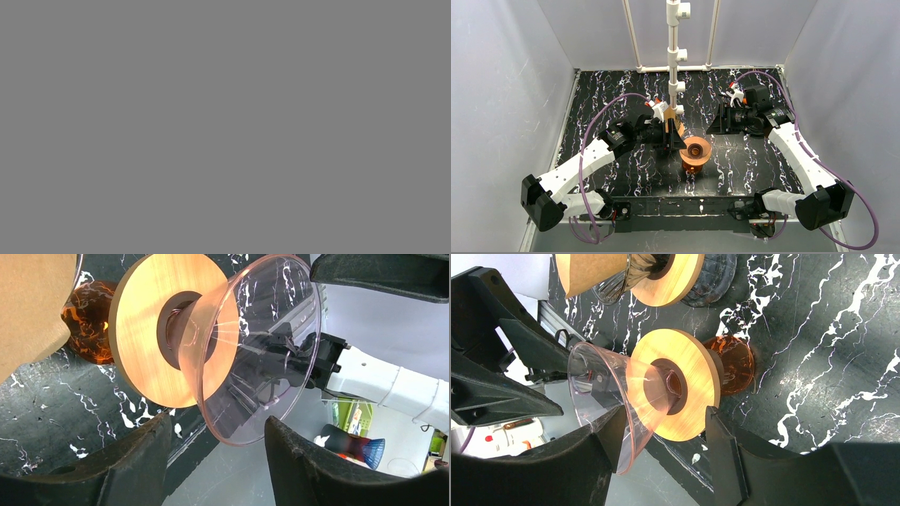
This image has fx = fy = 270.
How big is the sideways gap from the hand to the coffee filter at (2, 313), and which way?
(A) left 7 cm
(B) right 7 cm
A
